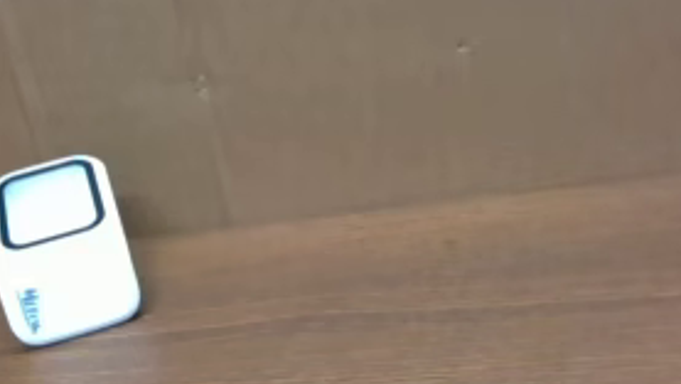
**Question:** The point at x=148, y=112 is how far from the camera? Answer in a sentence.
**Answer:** The distance between the lens and the point at x=148, y=112 is 24.4 inches.

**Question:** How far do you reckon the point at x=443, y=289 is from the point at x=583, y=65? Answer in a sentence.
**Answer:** The point at x=443, y=289 and the point at x=583, y=65 sit about 7.7 inches from each other.

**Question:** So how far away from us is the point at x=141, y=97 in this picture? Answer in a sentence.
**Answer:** The point at x=141, y=97 sits 24.3 inches from the camera.

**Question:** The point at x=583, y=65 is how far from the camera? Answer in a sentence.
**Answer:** The camera sees the point at x=583, y=65 at a depth of 22.9 inches.

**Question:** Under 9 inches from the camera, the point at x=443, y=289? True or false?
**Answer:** False

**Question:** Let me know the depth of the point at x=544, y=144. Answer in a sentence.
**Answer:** The range from the camera to the point at x=544, y=144 is 23.9 inches.

